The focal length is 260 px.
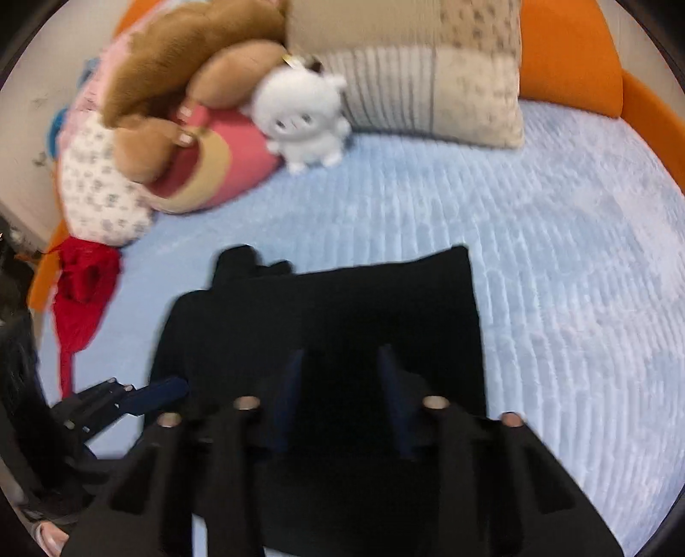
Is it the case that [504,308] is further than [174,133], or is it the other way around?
[174,133]

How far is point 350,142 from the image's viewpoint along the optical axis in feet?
1.252

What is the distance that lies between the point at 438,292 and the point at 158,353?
0.247 m

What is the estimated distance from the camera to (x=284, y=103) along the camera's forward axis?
0.273 m

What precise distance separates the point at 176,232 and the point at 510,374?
524 millimetres

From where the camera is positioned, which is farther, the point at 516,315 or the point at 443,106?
the point at 443,106

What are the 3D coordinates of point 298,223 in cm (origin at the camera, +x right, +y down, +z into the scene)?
(-5.6, -7.5, 32.6)

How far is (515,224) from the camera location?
24.0 cm

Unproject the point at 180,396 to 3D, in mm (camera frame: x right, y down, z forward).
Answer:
(-119, 84, 154)

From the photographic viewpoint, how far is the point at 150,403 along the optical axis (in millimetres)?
131

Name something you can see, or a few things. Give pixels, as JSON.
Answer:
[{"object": "red garment", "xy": [81, 291]}]

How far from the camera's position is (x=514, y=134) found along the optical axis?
0.895 ft

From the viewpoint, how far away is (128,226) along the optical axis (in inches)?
17.04

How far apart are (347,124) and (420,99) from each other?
0.359 ft

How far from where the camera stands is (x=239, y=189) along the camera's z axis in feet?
1.232

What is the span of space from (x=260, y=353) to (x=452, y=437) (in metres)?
0.148

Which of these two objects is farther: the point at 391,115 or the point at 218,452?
the point at 391,115

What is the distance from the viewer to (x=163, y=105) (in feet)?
0.895
